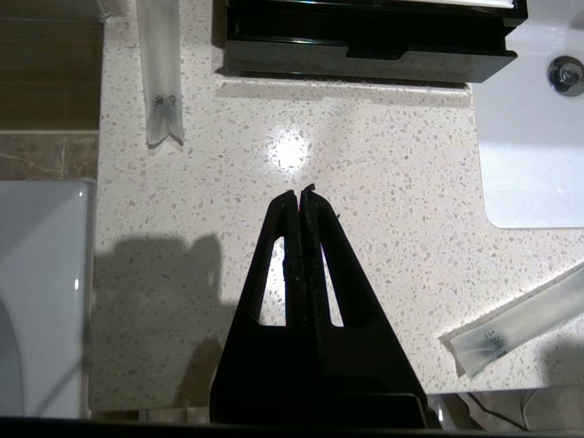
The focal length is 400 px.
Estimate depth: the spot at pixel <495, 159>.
508mm.

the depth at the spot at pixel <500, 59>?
310mm.

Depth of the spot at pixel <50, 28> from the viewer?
326mm.

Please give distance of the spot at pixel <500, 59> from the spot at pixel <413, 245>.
157mm.

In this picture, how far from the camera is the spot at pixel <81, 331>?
483mm.

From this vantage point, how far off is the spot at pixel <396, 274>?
325mm.

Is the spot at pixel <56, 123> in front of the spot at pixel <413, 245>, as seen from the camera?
No.

